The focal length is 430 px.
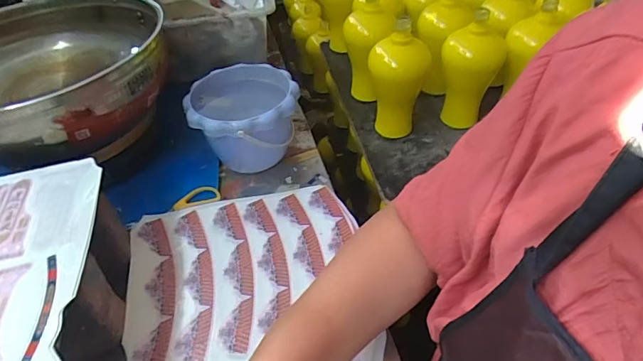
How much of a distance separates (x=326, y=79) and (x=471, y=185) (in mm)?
976

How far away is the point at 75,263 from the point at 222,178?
0.28m

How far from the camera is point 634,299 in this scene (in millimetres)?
205

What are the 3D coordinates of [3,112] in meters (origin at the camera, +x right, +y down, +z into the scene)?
(-0.334, -0.072, 0.449)

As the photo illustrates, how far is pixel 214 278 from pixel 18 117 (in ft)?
0.91

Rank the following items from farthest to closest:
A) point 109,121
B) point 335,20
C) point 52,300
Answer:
1. point 335,20
2. point 109,121
3. point 52,300

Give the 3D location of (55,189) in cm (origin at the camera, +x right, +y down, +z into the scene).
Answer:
(-27.8, 0.9, 44.7)

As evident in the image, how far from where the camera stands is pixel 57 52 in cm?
66.0

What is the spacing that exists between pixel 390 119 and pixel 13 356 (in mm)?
618

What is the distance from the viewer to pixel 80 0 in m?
0.68

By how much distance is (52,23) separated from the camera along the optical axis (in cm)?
67.1

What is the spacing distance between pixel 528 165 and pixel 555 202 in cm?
2.9

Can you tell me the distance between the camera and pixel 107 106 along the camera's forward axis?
0.51 m

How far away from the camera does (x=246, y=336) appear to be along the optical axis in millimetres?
460

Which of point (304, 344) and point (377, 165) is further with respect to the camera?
point (377, 165)

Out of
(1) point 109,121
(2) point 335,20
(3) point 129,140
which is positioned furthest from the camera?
(2) point 335,20

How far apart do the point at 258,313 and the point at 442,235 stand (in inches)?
9.40

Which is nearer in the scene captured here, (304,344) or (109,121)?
(304,344)

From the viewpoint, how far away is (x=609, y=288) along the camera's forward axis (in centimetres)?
21.5

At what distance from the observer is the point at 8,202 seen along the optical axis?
43.7 centimetres

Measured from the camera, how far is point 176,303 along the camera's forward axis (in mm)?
498

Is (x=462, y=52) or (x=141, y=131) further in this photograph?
(x=462, y=52)

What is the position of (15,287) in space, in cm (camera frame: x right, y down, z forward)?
(-26.3, 9.2, 36.6)
